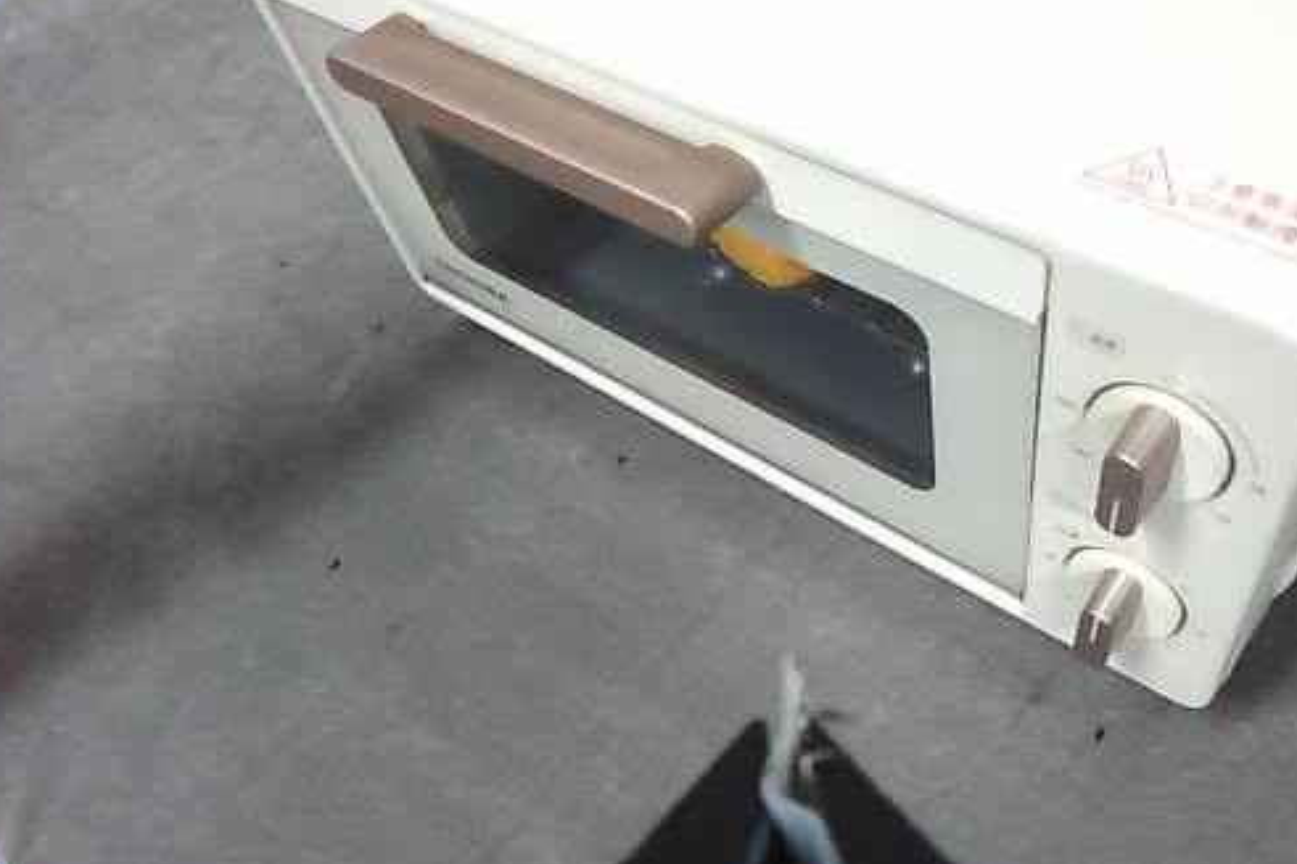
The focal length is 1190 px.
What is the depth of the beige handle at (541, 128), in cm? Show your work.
Physical size ≈ 2.4 cm
Opposite edges: (523, 170), (559, 91)
Apparent size = √((559 − 523)² + (170 − 91)²) = 87 px
Depth = focal length × physical size / apparent size = 1190 × 2.4 / 87 = 32.8 cm
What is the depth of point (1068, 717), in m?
0.406
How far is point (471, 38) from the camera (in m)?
0.326
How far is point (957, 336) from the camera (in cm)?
29.8
